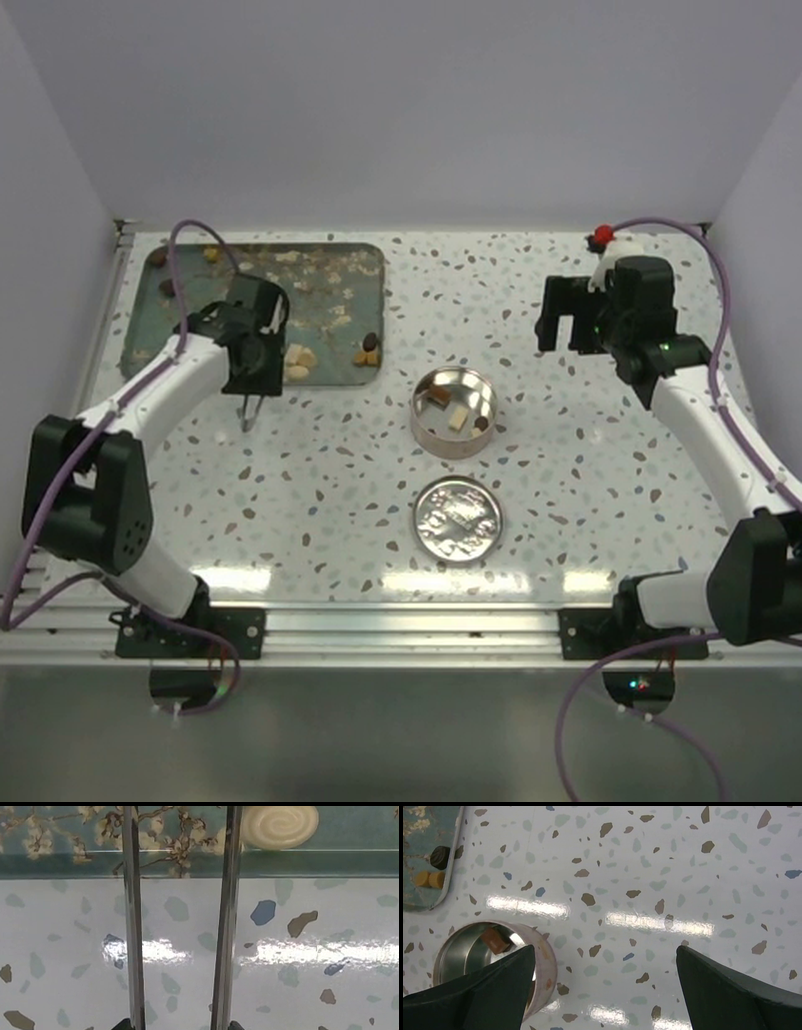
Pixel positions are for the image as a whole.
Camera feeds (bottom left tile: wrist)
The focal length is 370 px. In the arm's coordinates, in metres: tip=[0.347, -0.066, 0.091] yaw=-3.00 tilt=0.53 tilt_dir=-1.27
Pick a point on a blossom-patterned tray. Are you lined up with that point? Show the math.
Blossom-patterned tray: at (5, 811)
Spot straight below the gripper: (197, 966)
Gap right in the image ≈ -0.101 m
Gap up in the image ≈ 0.085 m
Image right, in the arm's axes = (cos(yaw), sin(yaw)) = (cos(-3.00), sin(-3.00)) = (-0.990, -0.141)
Image up, in the arm's axes = (-sin(yaw), cos(yaw)) = (0.141, -0.990)
Move = gap right × image right + gap up × image up = -0.101 × (-0.990, -0.141) + 0.085 × (0.141, -0.990) = (0.112, -0.070) m
Target = tip + move = (0.347, -0.066) + (0.112, -0.070) = (0.459, -0.136) m
Length of the move = √(0.112² + (-0.070)²) = 0.132 m
Lined up (within 0.02 m)? 0.132 ≥ 0.02, so no
